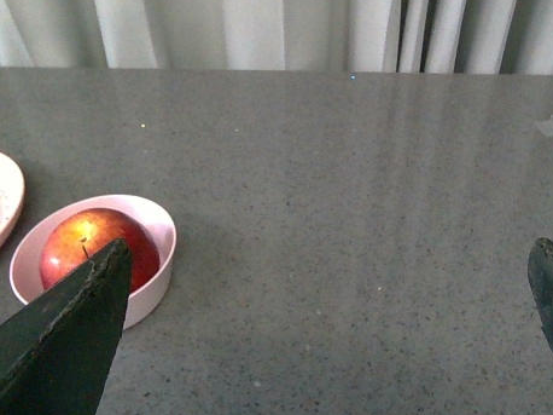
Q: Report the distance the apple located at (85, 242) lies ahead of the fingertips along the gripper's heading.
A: Roughly 16.7 centimeters
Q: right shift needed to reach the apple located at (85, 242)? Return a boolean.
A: False
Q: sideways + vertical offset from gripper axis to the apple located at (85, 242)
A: Left 14.5 centimeters and down 14.7 centimeters
